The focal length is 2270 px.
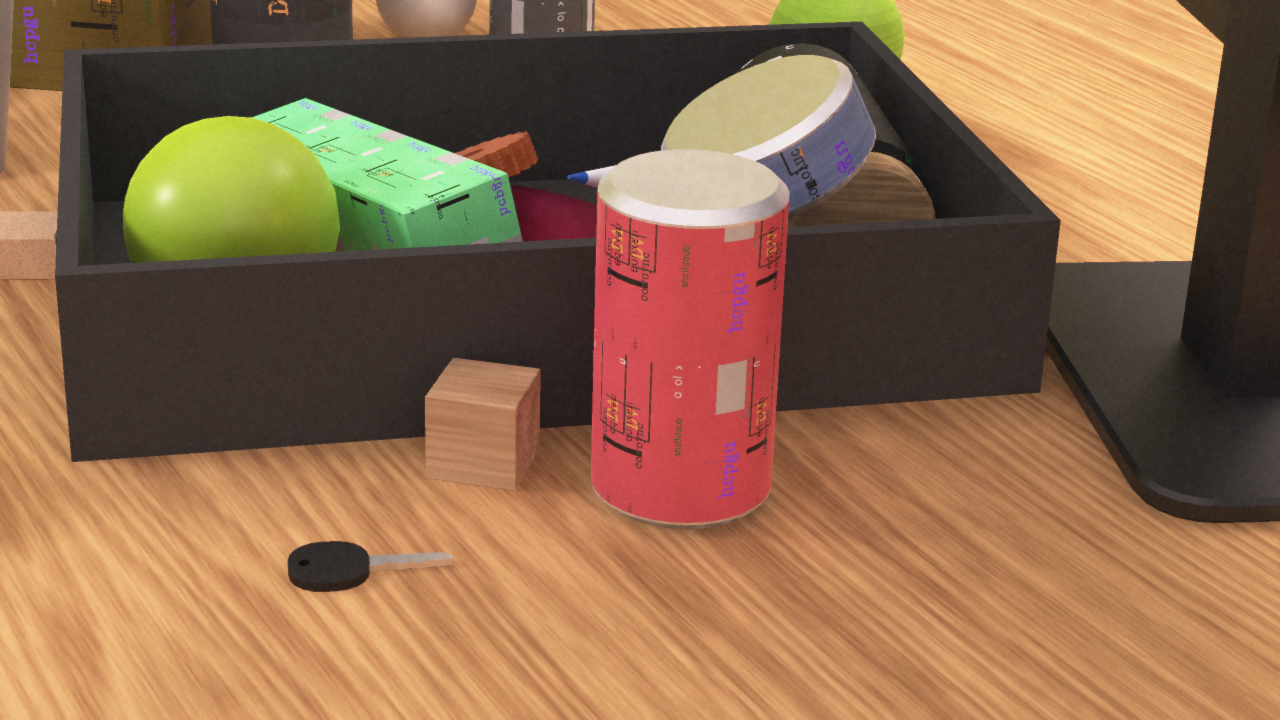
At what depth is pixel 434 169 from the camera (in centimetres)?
91.2

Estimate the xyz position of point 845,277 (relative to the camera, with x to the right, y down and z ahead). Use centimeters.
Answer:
(7.9, -3.2, 87.2)

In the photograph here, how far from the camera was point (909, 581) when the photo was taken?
77.8 cm

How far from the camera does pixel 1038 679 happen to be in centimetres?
72.5

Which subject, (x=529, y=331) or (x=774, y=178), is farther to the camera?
(x=529, y=331)

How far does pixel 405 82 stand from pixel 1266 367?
1.375 ft

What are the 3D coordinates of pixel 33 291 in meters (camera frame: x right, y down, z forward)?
(-0.260, -0.029, 0.973)

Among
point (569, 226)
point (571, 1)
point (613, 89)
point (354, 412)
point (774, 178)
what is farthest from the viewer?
point (571, 1)

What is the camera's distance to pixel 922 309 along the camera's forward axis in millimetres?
885

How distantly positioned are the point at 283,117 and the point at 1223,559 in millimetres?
463

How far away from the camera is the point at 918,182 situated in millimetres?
953

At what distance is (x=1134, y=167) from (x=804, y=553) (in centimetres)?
44.0

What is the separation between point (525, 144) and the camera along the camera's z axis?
1.018 meters

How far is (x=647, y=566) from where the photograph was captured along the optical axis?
2.563 feet

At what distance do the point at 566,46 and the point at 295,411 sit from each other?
0.298 metres

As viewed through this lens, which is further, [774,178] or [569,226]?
[569,226]

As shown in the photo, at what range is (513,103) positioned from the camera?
1081mm
